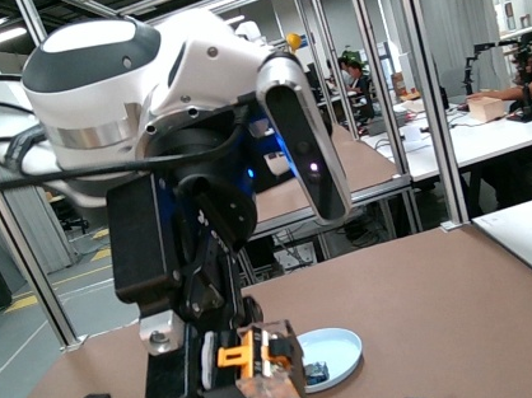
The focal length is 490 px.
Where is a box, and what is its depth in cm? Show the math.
Location: (485, 109)
Edges: (470, 109), (503, 109)
Size in the image = 503 - 470 = 33 px
True size ≈ 17.9 cm
Distance from the camera = focal length × true size / size in the image = 490 × 17.9 / 33 = 265.8 cm
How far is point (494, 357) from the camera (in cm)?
79.9
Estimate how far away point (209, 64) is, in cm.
28.6
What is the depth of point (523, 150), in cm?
211.4
